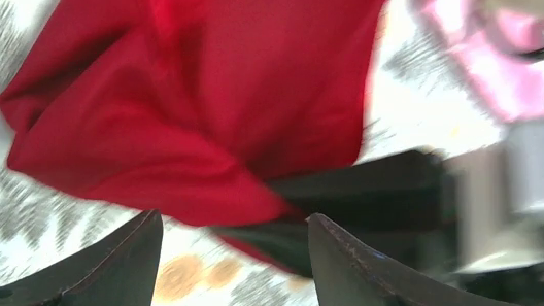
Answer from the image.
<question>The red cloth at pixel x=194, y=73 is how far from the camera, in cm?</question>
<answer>20.1</answer>
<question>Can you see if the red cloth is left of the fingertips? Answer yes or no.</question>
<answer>Yes</answer>
